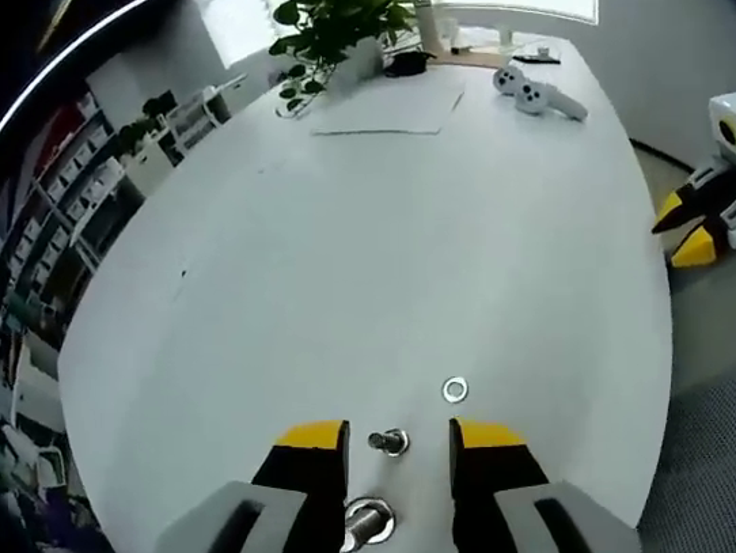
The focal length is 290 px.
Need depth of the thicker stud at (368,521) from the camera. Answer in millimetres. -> 130 millimetres.
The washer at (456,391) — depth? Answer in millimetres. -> 190 millimetres.
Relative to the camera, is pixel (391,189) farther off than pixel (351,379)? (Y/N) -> Y.
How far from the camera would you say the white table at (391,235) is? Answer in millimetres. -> 292 millimetres.
